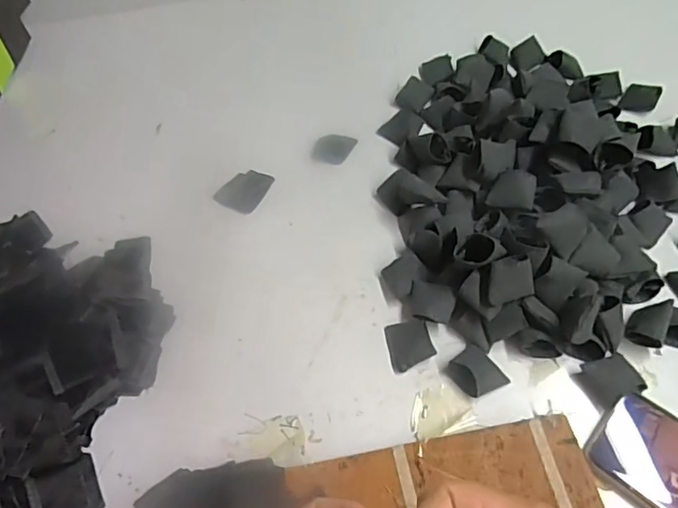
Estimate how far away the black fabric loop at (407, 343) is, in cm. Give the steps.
Edges: (388, 325), (406, 371)
Actual size ≈ 4.3 cm
Apparent size = √((406 − 388)² + (371 − 325)²) = 49 px
Focal length ≈ 530 px
Depth = focal length × actual size ÷ apparent size = 530 × 4.3 ÷ 49 = 46.5 cm
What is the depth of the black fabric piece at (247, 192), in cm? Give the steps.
Edges: (256, 171), (229, 209)
Actual size ≈ 5.0 cm
Apparent size = √((256 − 229)² + (209 − 171)²) = 47 px
Depth = focal length × actual size ÷ apparent size = 530 × 5.0 ÷ 47 = 56.4 cm
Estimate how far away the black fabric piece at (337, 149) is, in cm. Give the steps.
Edges: (313, 147), (354, 147)
Actual size ≈ 4.7 cm
Apparent size = 354 − 313 = 41 px
Depth = focal length × actual size ÷ apparent size = 530 × 4.7 ÷ 41 = 60.8 cm
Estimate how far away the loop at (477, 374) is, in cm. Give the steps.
Edges: (467, 344), (505, 385)
Actual size ≈ 4.7 cm
Apparent size = √((505 − 467)² + (385 − 344)²) = 56 px
Depth = focal length × actual size ÷ apparent size = 530 × 4.7 ÷ 56 = 44.5 cm
